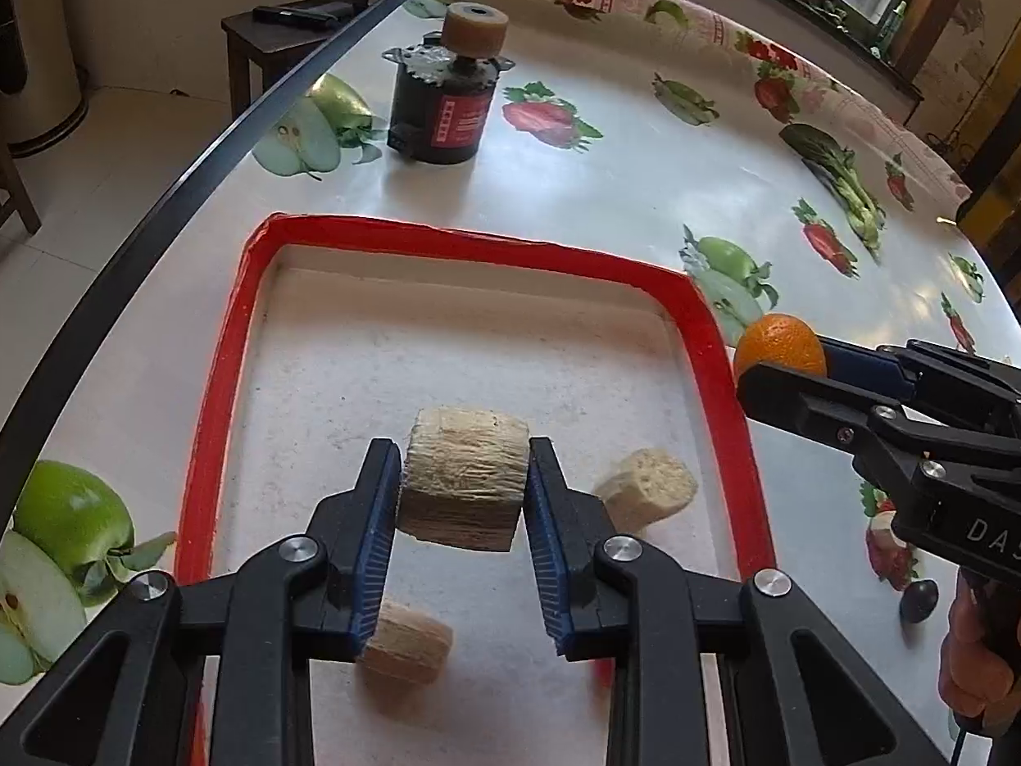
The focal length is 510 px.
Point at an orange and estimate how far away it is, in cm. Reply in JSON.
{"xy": [777, 337], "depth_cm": 14.0}
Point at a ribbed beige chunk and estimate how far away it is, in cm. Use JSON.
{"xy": [408, 645], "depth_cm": 12.2}
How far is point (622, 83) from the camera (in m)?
0.42
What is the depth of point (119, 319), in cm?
16.1
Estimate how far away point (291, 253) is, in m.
0.21
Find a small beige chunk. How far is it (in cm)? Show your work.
Pixel: (467, 460)
Endpoints: (405, 468), (524, 486)
Span in the image = √((524 - 405)² + (486 - 468)²) = 120 px
Real span ≈ 2.5 cm
Distance from the camera = focal length · real span / span in the image = 510 · 2.5 / 120 = 10.6 cm
